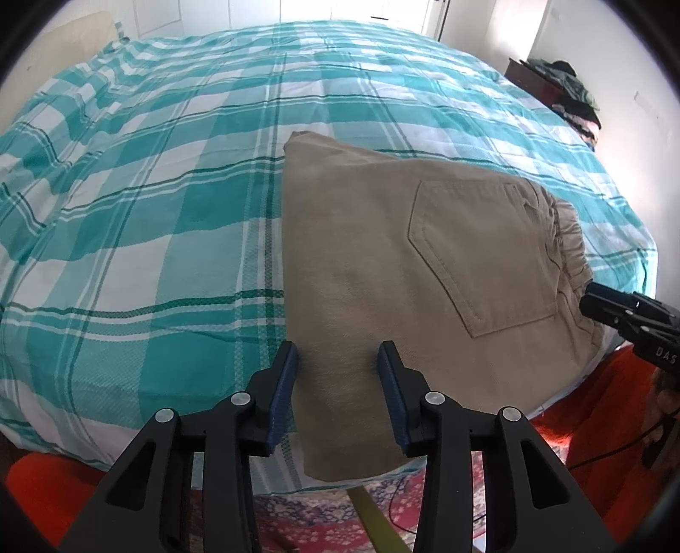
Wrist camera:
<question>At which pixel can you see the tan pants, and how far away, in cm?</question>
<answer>(382, 264), 14.5 cm</answer>
